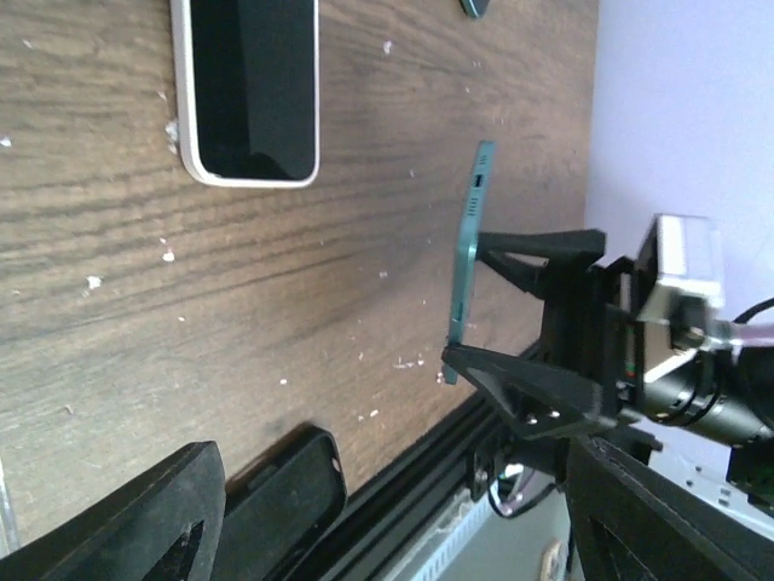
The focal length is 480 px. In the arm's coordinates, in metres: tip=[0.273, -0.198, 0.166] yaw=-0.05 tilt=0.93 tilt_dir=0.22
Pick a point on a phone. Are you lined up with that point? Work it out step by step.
Phone: pixel (246, 53)
Going straight down, the gripper lands at: (82, 331)
Offset right in the picture ~ 0.079 m
Offset up in the picture ~ 0.117 m
Picture right, in the arm's axes = (cos(yaw), sin(yaw)) = (cos(-0.05), sin(-0.05)) = (0.999, -0.050)
Picture up, in the arm's axes = (-sin(yaw), cos(yaw)) = (0.050, 0.999)
Move = offset right * picture right + offset up * picture up = 0.079 * (0.999, -0.050) + 0.117 * (0.050, 0.999) = (0.085, 0.113) m
Goal = tip + move = (0.273, -0.198) + (0.085, 0.113) = (0.358, -0.085) m
Distance to move = sqrt(0.085**2 + 0.113**2) = 0.141 m
Lined up (within 0.02 m)? 0.141 >= 0.02, so no
